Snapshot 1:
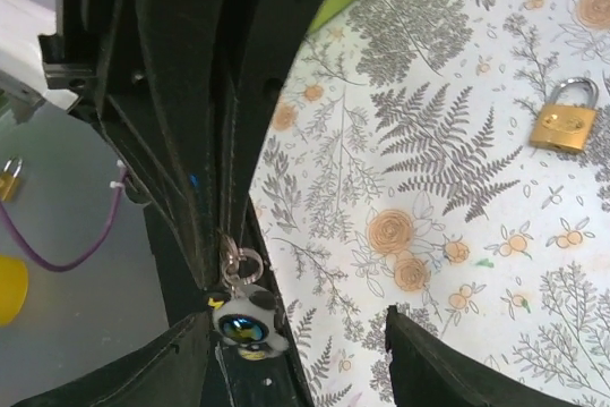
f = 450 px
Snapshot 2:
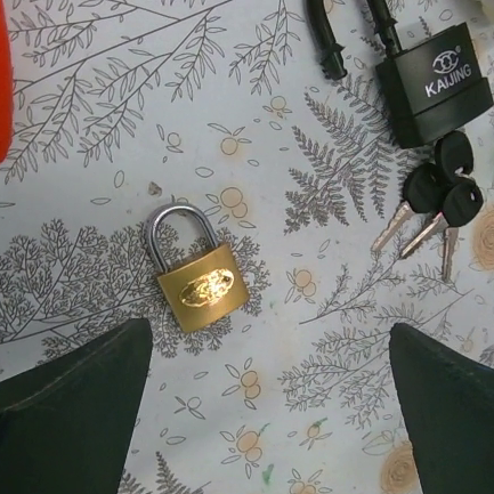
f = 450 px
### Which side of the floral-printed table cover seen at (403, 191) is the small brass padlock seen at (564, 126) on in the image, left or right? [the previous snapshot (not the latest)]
right

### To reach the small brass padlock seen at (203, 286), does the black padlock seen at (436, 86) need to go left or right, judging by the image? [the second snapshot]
left

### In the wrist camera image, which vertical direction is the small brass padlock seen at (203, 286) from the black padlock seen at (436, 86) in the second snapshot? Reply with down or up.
down

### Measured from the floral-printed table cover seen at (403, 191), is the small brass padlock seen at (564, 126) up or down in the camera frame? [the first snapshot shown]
up

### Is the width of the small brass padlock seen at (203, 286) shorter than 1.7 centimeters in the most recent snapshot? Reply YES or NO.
NO

